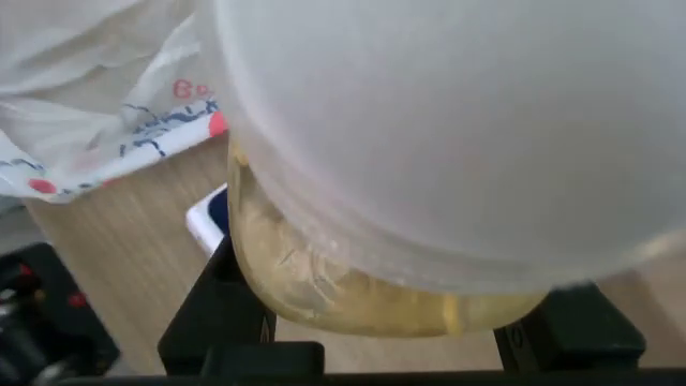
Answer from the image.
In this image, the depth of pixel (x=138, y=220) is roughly 0.280 m.
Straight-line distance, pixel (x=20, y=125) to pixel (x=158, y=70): 0.110 m.
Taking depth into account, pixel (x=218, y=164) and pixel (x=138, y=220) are 0.078 m apart.
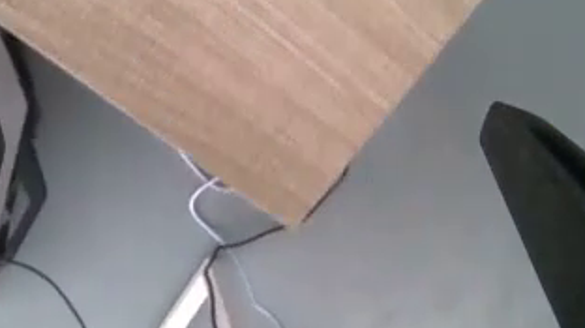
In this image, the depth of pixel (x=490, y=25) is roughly 1.154 m.
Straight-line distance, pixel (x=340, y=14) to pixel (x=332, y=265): 0.920 m.
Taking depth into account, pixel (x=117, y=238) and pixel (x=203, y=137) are 0.827 m apart.
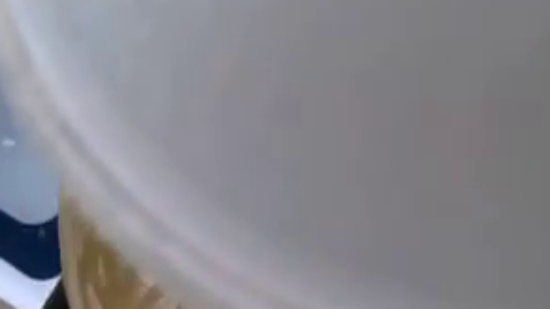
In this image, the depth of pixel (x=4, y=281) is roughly 0.169 m.
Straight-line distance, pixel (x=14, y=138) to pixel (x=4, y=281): 0.041 m.
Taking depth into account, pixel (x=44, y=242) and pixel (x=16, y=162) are 0.025 m apart.
